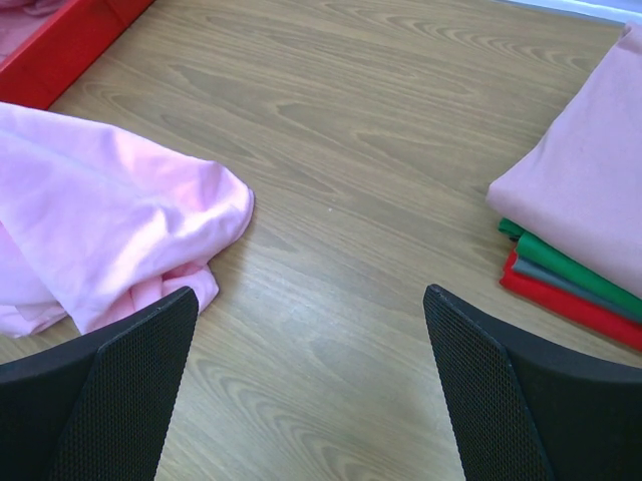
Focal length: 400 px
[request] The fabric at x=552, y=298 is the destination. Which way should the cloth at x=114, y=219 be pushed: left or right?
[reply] right
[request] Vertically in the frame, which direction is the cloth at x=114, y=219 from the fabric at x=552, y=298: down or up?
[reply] up
